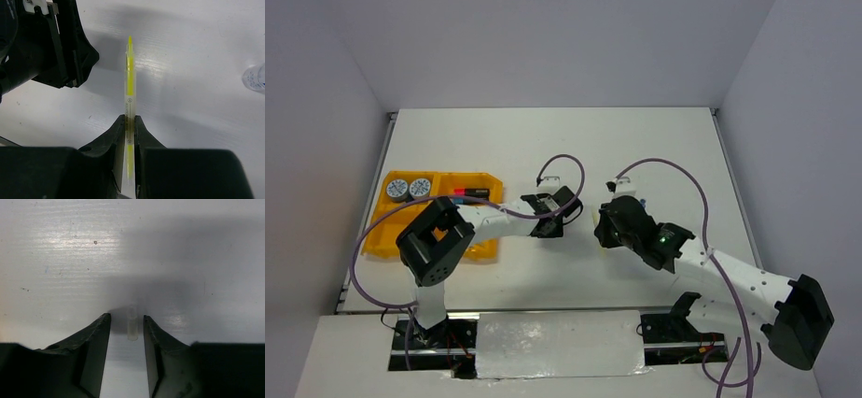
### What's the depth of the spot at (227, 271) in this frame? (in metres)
It's about 0.139 metres away.

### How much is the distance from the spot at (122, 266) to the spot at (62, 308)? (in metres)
roughly 0.068 metres

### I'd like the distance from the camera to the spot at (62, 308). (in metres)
About 0.151 metres from the camera.

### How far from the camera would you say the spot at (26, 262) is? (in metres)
Around 0.139 metres.

